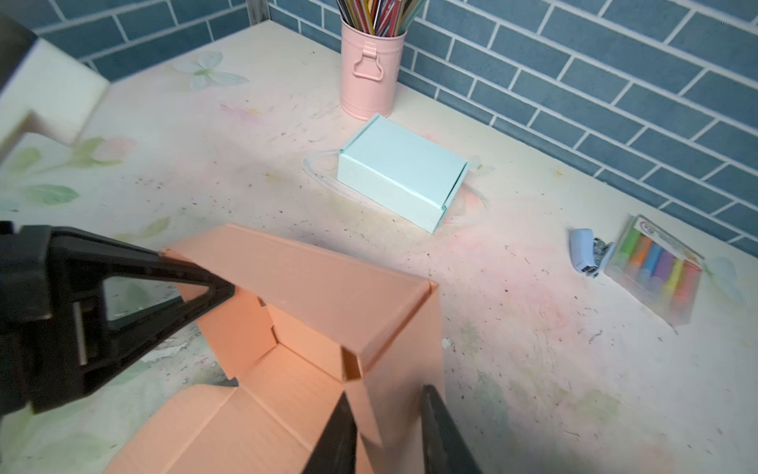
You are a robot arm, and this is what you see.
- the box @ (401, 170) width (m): 0.154
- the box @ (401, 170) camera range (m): 0.342
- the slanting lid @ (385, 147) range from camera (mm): 359
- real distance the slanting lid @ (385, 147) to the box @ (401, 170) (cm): 4.3
